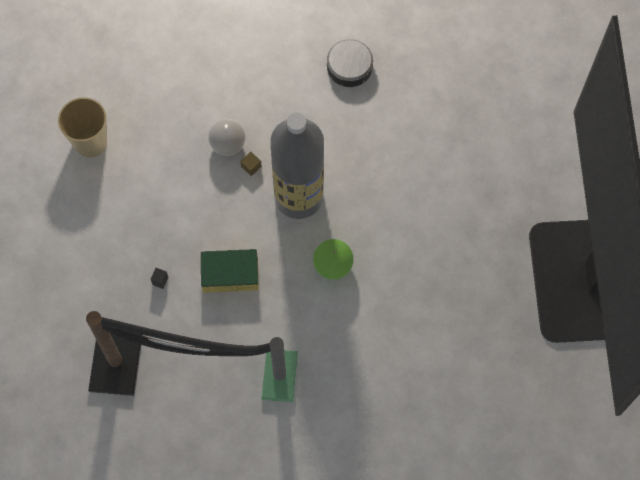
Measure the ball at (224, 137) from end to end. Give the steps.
Actual size: about 6.5 cm
Edge pixels: (208, 137), (245, 137)
Size in the image = 245 - 208 = 37 px
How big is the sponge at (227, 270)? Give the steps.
Actual size: about 9.6 cm
Edge pixels: (201, 272), (257, 269)
Size in the image = sqrt((257 - 201)^2 + (272 - 269)^2) = 56 px
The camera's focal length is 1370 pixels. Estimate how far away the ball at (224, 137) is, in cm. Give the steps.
Distance from the camera = focal length * actual size / size in the image = 1370 * 6.5 / 37 = 240.7 cm
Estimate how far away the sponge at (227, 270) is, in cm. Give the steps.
Distance from the camera = focal length * actual size / size in the image = 1370 * 9.6 / 56 = 234.9 cm
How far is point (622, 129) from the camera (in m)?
2.029
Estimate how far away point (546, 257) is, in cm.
238.9
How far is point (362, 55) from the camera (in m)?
2.498
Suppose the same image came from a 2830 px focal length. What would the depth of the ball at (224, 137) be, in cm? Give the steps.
Distance from the camera = focal length * actual size / size in the image = 2830 * 6.5 / 37 = 497.2 cm
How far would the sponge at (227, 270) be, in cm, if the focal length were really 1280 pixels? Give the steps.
Distance from the camera = focal length * actual size / size in the image = 1280 * 9.6 / 56 = 219.4 cm
